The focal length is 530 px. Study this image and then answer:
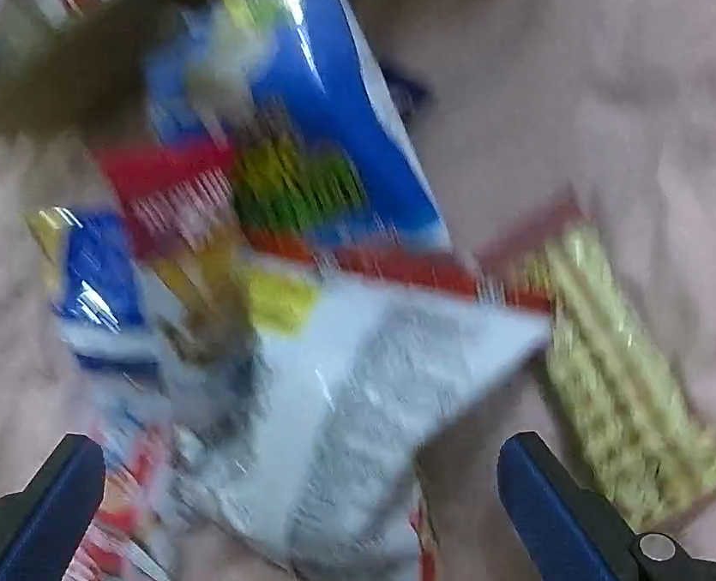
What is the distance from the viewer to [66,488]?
0.08 meters

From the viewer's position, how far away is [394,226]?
0.14m

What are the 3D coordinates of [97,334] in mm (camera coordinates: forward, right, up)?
(169, -91, -15)

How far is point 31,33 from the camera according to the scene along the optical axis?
0.543 feet

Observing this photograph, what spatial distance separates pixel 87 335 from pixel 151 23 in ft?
0.38

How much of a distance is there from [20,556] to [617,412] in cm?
12.5

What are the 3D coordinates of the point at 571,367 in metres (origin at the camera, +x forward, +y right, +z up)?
(0.124, 0.053, -0.019)

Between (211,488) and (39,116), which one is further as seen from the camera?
(39,116)

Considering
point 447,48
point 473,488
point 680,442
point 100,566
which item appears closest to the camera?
point 680,442

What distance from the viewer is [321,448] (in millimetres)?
122

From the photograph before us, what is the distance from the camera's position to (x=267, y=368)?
13.2 cm

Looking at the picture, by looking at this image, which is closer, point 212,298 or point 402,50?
point 212,298

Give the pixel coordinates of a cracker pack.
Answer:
(621,384)

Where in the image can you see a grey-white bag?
(365, 400)

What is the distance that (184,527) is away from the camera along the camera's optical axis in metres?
0.18

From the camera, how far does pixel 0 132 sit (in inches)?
7.89

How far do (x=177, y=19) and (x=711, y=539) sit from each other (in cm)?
21.6

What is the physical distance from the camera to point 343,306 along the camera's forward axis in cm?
13.2

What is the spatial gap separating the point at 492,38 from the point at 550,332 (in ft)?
0.32
